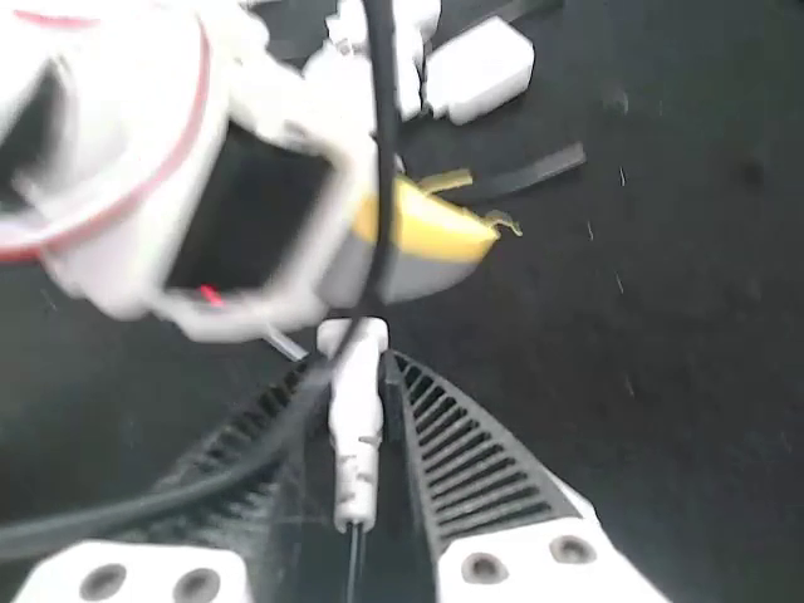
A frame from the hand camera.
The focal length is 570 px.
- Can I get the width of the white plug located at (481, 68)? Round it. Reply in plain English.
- It's about 4 centimeters across.
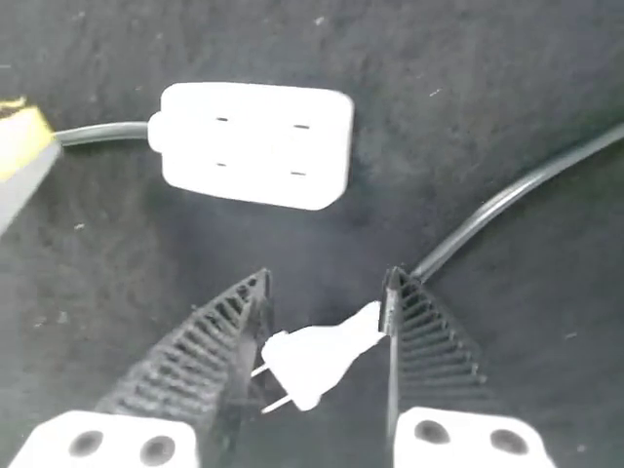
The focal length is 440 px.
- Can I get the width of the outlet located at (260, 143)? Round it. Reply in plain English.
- It's about 3 centimeters across.
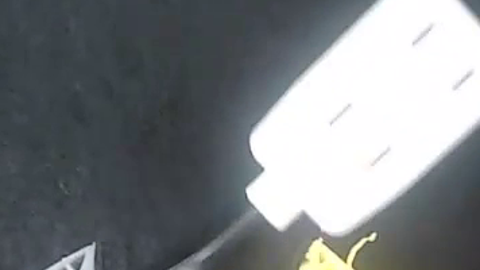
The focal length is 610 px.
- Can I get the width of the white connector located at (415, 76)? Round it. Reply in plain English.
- It's about 3 centimeters across.
